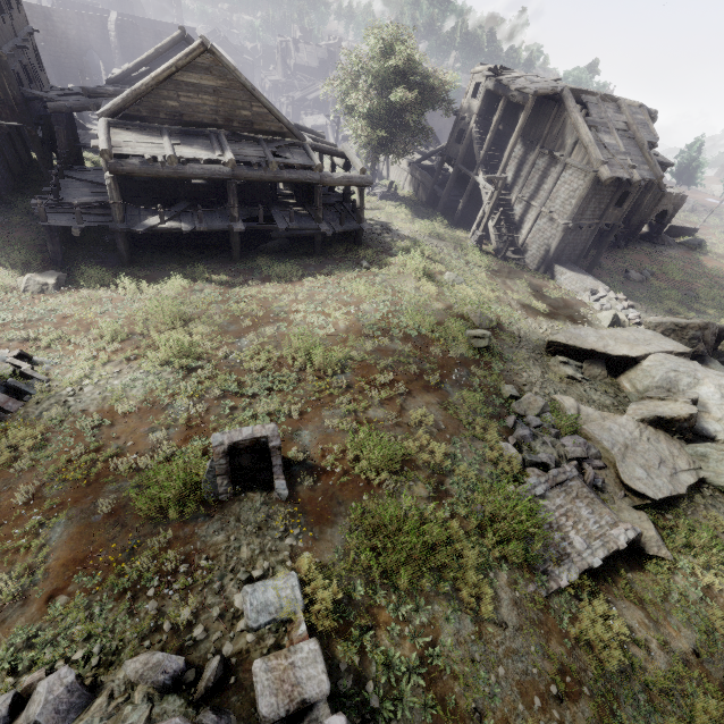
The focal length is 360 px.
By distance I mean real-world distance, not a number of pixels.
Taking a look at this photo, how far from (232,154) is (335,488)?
14.7 m

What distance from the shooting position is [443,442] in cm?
957

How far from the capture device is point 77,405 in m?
9.44

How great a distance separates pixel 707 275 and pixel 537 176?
20.9 meters

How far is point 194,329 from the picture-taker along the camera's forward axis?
40.8 feet

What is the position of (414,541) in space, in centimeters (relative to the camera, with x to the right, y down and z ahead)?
(94, 322, 651)

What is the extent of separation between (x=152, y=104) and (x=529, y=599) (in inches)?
828

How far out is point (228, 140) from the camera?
16.6 metres

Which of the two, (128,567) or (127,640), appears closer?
(127,640)

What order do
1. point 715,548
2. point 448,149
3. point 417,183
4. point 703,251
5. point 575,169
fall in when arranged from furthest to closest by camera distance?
point 703,251 > point 417,183 > point 448,149 > point 575,169 > point 715,548

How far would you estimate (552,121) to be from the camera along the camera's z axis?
74.4ft

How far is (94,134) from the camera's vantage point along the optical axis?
29.0 m

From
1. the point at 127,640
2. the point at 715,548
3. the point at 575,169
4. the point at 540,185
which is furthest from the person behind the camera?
the point at 540,185

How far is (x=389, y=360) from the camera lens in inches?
455

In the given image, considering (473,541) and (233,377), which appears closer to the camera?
(473,541)

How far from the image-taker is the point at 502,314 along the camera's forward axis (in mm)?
17236

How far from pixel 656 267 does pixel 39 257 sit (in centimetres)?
4207

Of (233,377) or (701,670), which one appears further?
(233,377)

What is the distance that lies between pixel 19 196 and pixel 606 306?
1301 inches

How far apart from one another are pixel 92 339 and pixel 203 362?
3.84 metres

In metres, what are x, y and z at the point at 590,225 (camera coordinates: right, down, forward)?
(14.50, -8.68, 23.03)

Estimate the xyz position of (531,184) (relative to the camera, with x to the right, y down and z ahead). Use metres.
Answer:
(11.44, -11.99, 24.50)

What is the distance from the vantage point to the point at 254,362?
1158 centimetres
